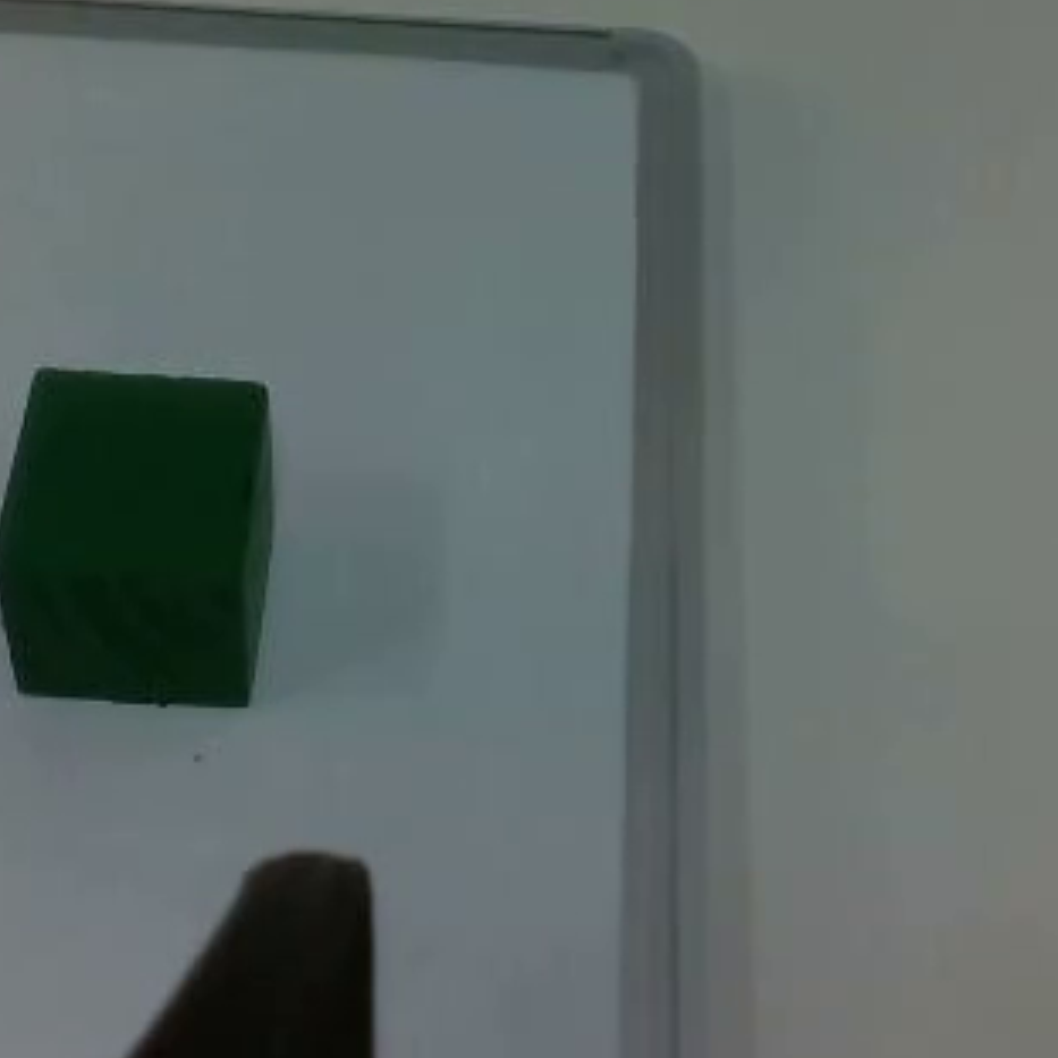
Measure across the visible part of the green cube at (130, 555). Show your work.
Physical size ≈ 6.8 cm
Opposite edges: (120, 703), (144, 377)
Size in pixels = √((144 - 120)² + (703 - 377)²) = 327 px
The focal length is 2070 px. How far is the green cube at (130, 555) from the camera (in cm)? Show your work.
Distance = focal length × physical size / size in pixels = 2070 × 6.8 / 327 = 43.0 cm
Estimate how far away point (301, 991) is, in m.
0.098
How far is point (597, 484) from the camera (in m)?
0.476
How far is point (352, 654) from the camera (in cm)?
44.3
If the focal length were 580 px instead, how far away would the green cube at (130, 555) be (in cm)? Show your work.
Distance = focal length × physical size / size in pixels = 580 × 6.8 / 327 = 12.1 cm
